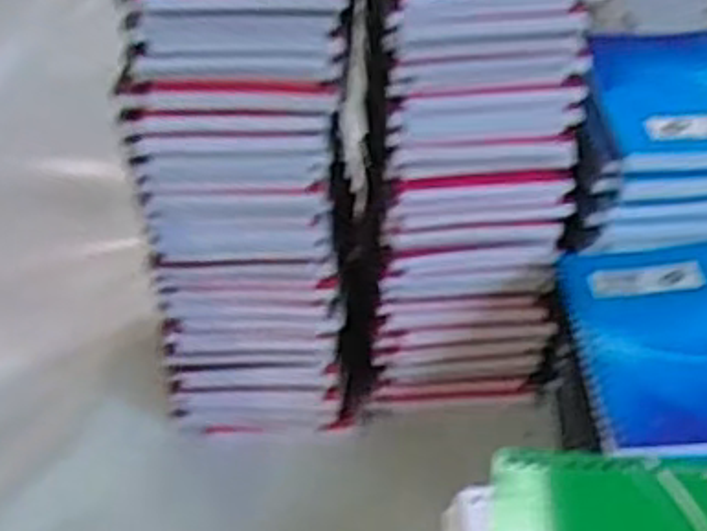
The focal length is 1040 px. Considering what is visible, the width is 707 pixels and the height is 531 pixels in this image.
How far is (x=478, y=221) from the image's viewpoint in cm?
50.1

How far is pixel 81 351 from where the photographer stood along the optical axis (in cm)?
65.0

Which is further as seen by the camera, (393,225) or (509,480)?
(393,225)

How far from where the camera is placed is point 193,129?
469mm

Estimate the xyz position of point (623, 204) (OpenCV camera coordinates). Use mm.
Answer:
(127, -28, 481)

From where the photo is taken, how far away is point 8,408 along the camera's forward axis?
23.98 inches

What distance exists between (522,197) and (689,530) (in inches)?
7.26

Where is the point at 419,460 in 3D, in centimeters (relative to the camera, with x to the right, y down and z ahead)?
(3.4, 10.1, 53.7)

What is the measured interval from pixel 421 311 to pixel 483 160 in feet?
0.322

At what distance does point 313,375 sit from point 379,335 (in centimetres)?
4.2

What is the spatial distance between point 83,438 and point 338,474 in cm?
14.9

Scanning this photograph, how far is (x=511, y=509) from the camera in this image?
378mm

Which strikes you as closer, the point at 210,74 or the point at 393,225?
the point at 210,74

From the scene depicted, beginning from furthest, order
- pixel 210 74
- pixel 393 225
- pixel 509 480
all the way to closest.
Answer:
1. pixel 393 225
2. pixel 210 74
3. pixel 509 480

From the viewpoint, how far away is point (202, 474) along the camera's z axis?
55.4 centimetres

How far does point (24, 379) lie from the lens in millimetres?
631

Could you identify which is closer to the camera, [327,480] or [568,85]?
[568,85]

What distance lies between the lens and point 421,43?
0.452 meters

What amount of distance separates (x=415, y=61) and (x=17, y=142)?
0.497 m

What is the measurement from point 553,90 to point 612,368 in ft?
0.422

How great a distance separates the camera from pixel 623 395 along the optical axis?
421mm

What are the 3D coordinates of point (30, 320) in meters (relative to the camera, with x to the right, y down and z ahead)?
(-0.206, 0.035, 0.679)

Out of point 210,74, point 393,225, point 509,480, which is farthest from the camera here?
point 393,225
